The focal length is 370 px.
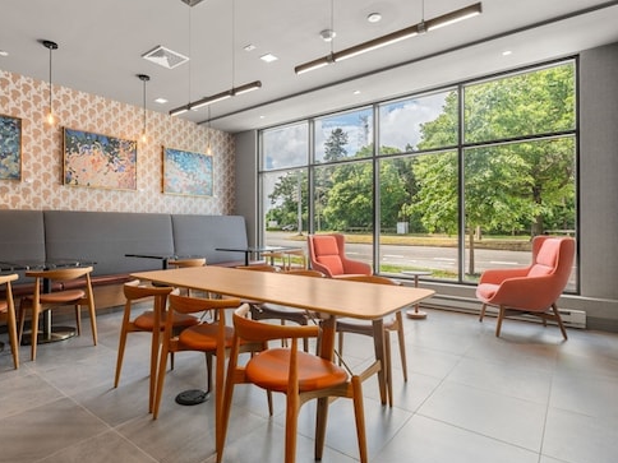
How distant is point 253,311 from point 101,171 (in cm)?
438

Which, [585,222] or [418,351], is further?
[585,222]

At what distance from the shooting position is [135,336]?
4002 mm

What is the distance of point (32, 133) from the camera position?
16.1 feet

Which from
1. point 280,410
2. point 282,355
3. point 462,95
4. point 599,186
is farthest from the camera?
point 462,95

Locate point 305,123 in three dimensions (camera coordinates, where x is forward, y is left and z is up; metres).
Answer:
(7.39, 0.09, 2.22)

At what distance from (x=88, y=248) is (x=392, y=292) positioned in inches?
186

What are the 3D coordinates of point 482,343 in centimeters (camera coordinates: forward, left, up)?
(405, -180, -118)

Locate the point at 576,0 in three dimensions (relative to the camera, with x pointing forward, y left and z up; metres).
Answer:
(3.65, -2.55, 2.22)

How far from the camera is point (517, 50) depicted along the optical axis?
462 centimetres

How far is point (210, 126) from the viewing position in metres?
7.61

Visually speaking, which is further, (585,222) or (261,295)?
(585,222)

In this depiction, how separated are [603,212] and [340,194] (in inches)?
149

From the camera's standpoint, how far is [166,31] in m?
3.86

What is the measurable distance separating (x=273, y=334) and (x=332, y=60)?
9.06 feet

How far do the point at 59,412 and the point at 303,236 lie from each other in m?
5.58

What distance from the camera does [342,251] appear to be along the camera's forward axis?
614 centimetres

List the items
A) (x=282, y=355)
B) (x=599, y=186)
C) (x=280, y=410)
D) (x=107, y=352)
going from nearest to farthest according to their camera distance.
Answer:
1. (x=282, y=355)
2. (x=280, y=410)
3. (x=107, y=352)
4. (x=599, y=186)

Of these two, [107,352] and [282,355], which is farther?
[107,352]

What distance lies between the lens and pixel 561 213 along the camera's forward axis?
5.15 m

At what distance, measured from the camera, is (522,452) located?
214cm

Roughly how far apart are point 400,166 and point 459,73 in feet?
5.34

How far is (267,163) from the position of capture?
7976 millimetres
